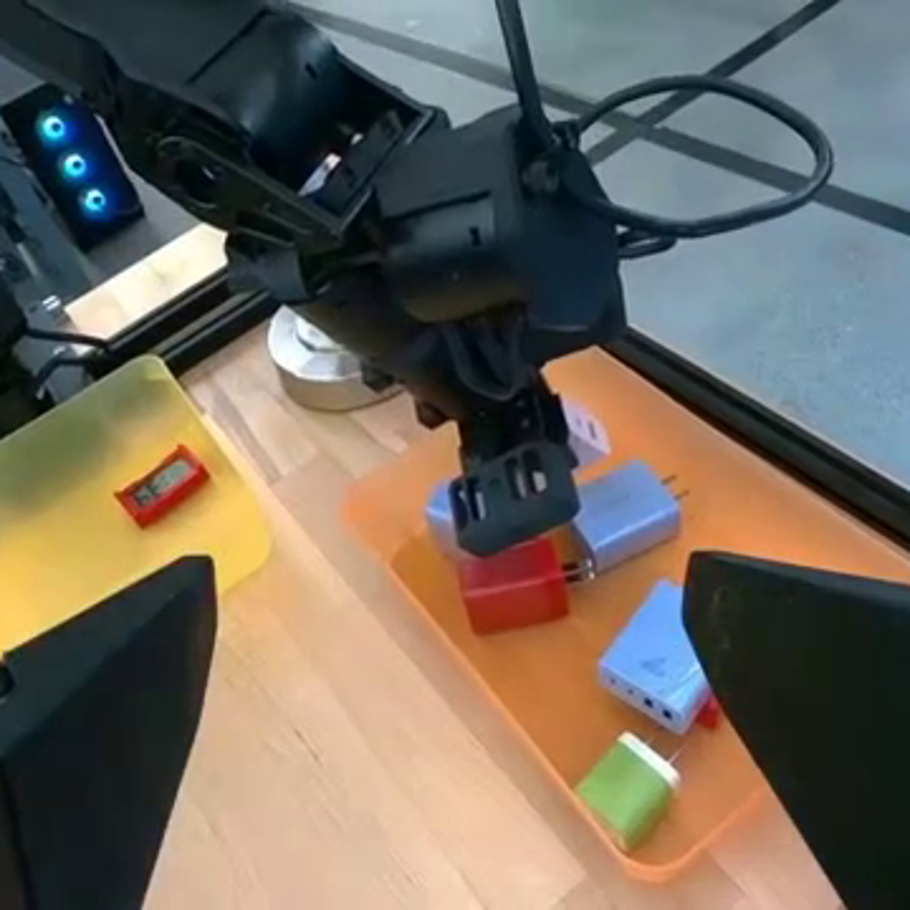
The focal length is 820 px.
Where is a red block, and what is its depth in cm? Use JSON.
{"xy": [514, 582], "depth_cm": 43.6}
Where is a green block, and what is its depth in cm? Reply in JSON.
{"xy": [630, 784], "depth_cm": 36.8}
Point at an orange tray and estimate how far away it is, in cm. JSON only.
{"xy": [754, 514], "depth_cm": 45.6}
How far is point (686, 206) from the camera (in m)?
2.01
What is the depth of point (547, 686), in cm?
43.9
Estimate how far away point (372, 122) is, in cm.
31.3
